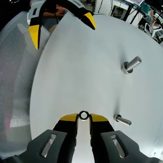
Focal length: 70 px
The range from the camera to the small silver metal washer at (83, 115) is 120 mm.
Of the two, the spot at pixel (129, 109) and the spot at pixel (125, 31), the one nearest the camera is the spot at pixel (129, 109).
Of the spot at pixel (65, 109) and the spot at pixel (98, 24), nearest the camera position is the spot at pixel (65, 109).
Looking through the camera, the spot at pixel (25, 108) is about 195 mm away.
